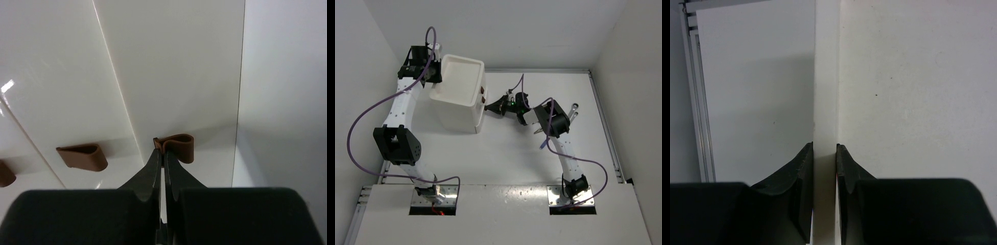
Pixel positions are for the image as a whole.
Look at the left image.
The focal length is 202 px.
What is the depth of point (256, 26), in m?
0.101
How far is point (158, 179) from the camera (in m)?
0.091
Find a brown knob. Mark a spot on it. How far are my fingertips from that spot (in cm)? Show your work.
Where the fingertips would meet: pixel (163, 154), depth ≈ 14.9 cm
Brown knob: pixel (180, 147), depth ≈ 14.2 cm
Ahead = object depth - fingertip depth = 14.2 - 14.9 = -0.7 cm
Right of the fingertips ≈ 1.2 cm
Down from the fingertips ≈ -0.6 cm
Distance = √(ahead² + right² + down²) = √((-0.7)² + 1.2² + (-0.6)²) = 1.5 cm
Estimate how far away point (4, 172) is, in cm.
15.4
